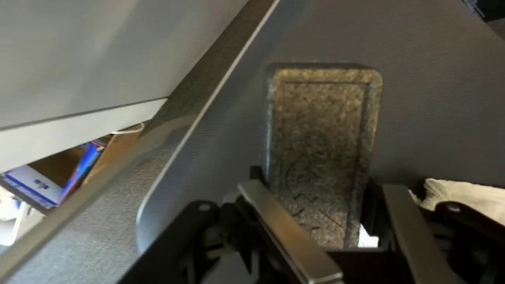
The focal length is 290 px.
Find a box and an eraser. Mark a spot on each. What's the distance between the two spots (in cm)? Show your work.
Box: at (47, 181), depth ≈ 97.3 cm
Eraser: at (322, 130), depth ≈ 12.9 cm
Difference in the image plane ≈ 73.5 cm
Depth difference = 97.3 - 12.9 = 84.4 cm
Total distance = √(difference in the image plane² + depth difference²) = √(73.5² + 84.4²) = 111.9 cm
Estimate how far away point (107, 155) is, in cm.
100.6
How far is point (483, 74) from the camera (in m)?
0.288
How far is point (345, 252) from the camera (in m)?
0.094
